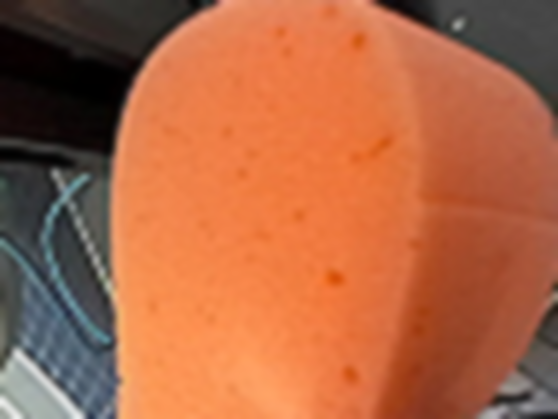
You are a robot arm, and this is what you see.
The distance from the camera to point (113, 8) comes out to 0.206 m.
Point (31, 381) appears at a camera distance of 1.294 m.
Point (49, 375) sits 1.294 m from the camera.
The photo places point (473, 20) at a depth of 0.371 m.
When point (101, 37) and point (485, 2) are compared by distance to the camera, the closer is point (101, 37).
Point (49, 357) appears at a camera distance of 1.274 m.
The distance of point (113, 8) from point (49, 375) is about 1.323 m.
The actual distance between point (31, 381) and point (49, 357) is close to 0.094 m.
